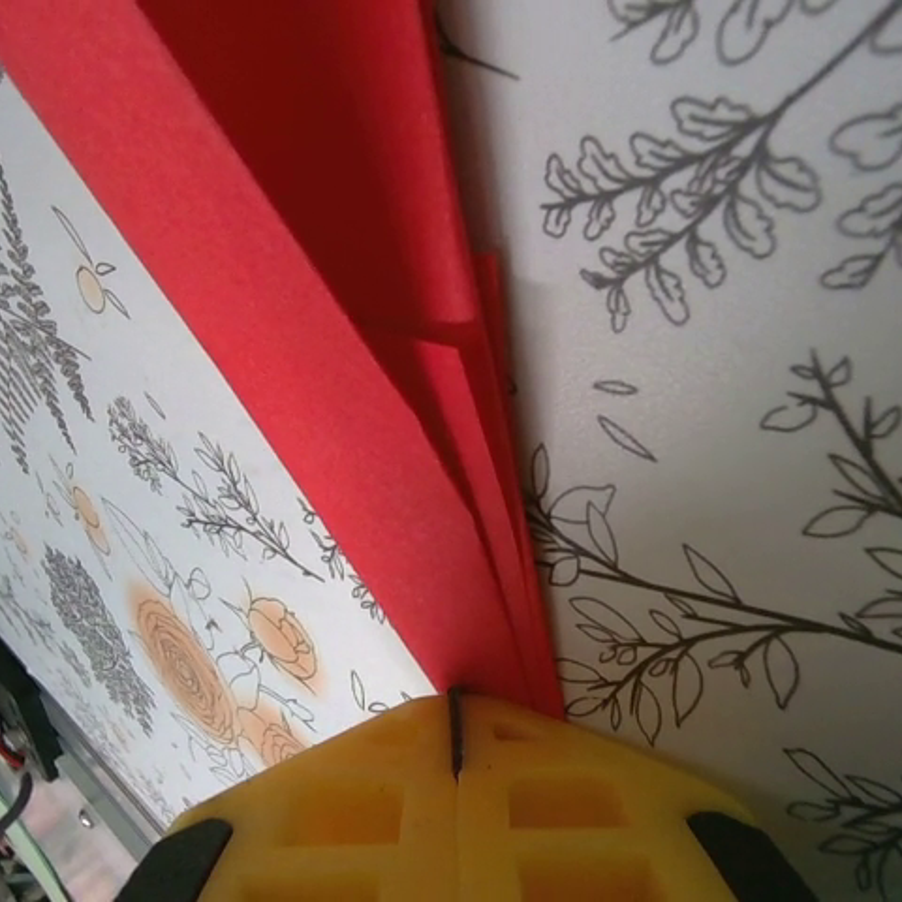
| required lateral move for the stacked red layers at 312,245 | left |
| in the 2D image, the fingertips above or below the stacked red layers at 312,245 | below |
